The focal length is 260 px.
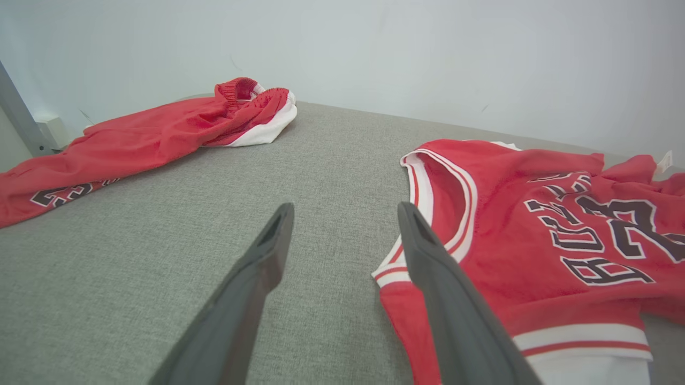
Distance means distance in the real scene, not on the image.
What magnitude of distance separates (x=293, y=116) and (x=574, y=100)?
2.108ft

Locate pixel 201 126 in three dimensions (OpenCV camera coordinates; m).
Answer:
(-0.157, -0.085, 0.280)

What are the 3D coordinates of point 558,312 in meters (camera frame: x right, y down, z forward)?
(0.129, 0.065, 0.150)

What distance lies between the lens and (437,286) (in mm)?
73

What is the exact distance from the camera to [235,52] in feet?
1.876

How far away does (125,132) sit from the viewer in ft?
0.843

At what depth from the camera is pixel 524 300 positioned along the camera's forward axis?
0.169 m

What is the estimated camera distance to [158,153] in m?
0.247

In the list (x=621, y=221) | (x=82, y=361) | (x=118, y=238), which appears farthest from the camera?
(x=621, y=221)

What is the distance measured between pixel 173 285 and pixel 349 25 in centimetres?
56.8

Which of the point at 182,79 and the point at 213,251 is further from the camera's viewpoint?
the point at 182,79

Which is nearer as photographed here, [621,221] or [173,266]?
[173,266]

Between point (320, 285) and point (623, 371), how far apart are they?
0.192 m

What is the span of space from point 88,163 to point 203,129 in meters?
0.105

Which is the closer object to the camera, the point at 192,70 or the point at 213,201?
the point at 213,201

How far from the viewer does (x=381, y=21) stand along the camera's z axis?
1.695ft

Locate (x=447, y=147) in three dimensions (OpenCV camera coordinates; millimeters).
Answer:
(117, -64, 291)

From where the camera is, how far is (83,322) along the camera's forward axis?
0.152 meters

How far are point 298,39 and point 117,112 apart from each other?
544 millimetres

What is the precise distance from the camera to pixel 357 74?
0.577m

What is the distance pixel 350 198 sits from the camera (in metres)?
0.244

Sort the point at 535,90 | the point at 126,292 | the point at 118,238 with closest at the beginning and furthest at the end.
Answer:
1. the point at 126,292
2. the point at 118,238
3. the point at 535,90

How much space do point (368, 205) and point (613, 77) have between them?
69.0cm
